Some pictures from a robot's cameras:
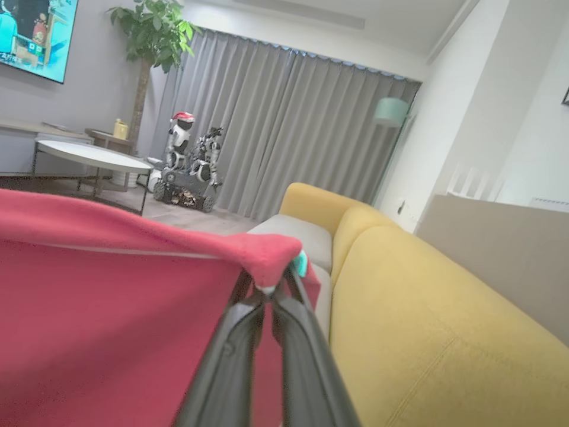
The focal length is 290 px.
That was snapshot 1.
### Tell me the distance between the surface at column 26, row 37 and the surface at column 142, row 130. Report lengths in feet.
5.0

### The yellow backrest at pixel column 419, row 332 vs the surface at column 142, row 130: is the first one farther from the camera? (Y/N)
N

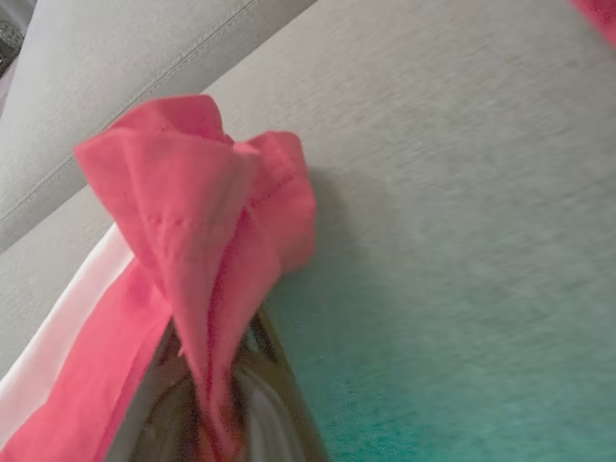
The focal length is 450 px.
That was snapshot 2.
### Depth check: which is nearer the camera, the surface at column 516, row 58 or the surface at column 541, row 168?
surface at column 541, row 168

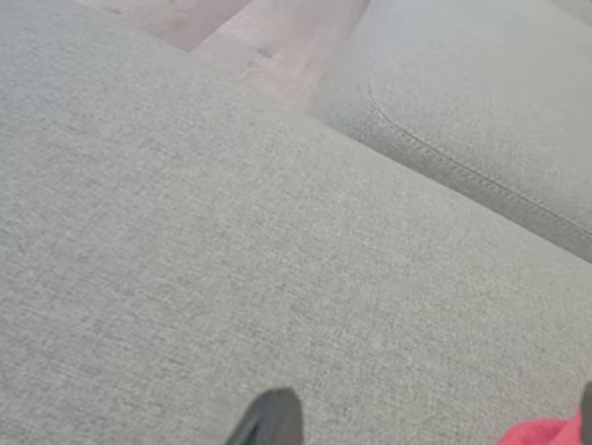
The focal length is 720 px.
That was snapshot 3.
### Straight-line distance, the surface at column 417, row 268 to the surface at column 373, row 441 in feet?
0.4

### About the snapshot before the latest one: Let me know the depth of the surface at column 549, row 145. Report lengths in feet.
0.5

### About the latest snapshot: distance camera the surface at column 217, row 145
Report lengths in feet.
1.2

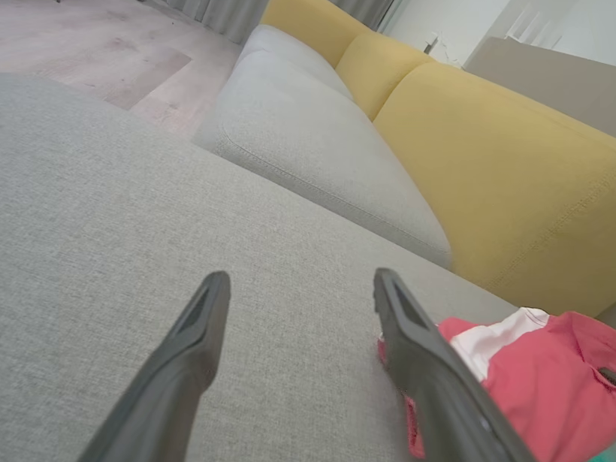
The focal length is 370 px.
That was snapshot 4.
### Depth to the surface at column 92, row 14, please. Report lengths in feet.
6.2

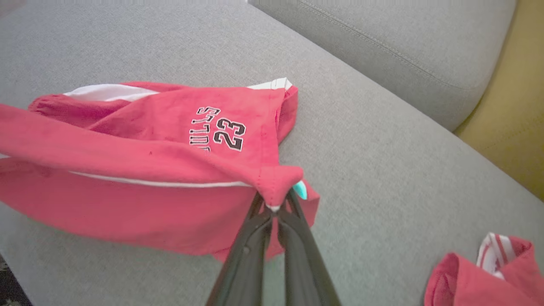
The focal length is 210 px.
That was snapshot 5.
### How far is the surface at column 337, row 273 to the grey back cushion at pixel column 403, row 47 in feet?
1.4

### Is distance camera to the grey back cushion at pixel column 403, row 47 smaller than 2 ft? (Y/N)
Y

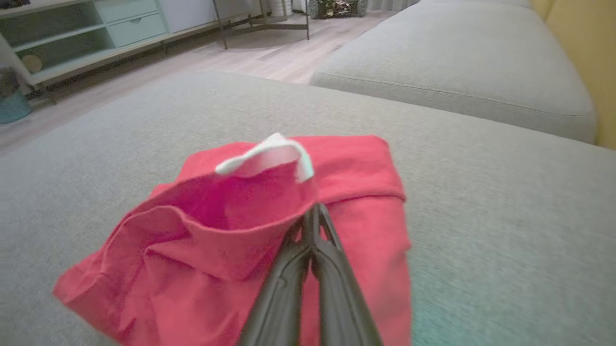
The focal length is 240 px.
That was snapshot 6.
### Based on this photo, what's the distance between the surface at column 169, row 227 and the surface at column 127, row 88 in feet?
6.4

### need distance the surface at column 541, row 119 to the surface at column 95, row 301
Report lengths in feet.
1.9

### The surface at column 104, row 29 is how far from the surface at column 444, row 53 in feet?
7.0

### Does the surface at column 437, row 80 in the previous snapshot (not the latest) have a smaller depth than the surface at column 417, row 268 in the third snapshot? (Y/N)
N

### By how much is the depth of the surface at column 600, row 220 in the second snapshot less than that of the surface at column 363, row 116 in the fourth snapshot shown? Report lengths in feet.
4.2

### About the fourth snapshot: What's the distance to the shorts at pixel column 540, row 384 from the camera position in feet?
0.8

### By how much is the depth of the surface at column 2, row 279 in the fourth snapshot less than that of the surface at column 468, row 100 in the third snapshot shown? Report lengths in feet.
1.6

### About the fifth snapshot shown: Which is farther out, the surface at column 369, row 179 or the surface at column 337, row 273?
surface at column 369, row 179

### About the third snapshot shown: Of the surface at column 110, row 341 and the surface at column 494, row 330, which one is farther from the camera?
surface at column 494, row 330

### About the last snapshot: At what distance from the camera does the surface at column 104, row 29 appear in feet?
5.0

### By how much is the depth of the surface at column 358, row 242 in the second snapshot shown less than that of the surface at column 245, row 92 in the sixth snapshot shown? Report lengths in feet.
0.7

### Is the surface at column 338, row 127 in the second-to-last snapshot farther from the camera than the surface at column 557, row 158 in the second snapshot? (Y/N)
Y

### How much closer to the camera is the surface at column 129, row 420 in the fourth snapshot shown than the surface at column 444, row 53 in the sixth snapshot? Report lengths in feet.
1.4

